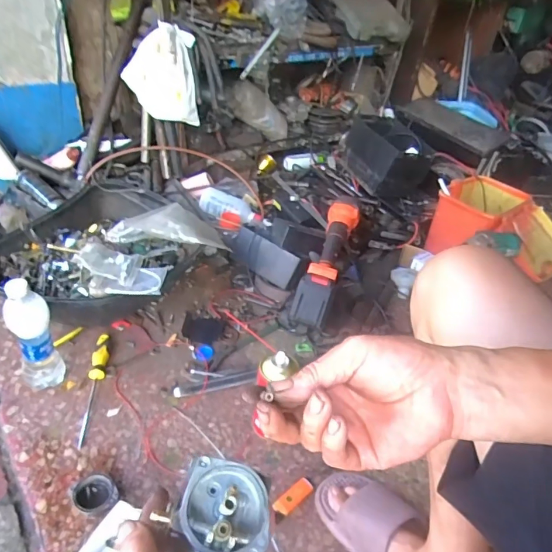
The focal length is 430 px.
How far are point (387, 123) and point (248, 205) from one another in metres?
0.495

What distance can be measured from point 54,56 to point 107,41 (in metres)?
0.198

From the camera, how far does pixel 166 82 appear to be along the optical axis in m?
1.072

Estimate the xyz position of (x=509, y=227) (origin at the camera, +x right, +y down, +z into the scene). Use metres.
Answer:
(0.561, -0.117, 1.023)

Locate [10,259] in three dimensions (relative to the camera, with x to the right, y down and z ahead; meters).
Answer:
(-0.565, -0.035, 0.905)

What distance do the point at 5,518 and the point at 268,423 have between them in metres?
0.577

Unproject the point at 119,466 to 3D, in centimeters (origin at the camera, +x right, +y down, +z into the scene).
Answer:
(-25.1, 30.6, 68.3)

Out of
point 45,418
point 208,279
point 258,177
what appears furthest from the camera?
point 258,177

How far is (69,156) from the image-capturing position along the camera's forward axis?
123.8 centimetres

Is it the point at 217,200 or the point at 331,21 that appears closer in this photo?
the point at 217,200

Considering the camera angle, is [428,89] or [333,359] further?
[428,89]

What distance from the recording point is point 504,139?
3.725 feet

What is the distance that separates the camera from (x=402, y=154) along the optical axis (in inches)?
43.14

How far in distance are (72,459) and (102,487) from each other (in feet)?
0.280

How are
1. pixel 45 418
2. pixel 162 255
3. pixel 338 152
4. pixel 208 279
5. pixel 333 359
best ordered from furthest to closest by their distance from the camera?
1. pixel 338 152
2. pixel 208 279
3. pixel 162 255
4. pixel 45 418
5. pixel 333 359

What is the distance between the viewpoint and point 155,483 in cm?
67.4

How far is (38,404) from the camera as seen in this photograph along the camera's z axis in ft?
2.483

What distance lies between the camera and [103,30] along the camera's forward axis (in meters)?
1.349

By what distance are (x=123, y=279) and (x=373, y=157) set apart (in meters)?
0.770

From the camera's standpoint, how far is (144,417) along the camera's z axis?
0.754 meters

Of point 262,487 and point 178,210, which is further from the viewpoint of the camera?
point 178,210

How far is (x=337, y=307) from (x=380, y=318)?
3.98 inches

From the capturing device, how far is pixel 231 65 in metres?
1.197
